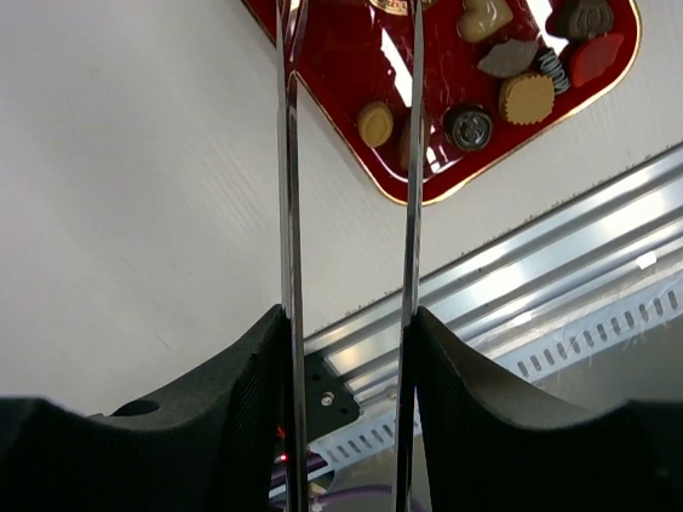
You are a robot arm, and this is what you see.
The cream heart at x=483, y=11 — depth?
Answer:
249 millimeters
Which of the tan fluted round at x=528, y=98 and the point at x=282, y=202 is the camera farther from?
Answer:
the point at x=282, y=202
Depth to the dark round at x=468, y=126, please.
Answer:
273 millimeters
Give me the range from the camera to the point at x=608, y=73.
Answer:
259 millimeters
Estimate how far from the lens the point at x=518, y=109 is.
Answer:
263 millimeters
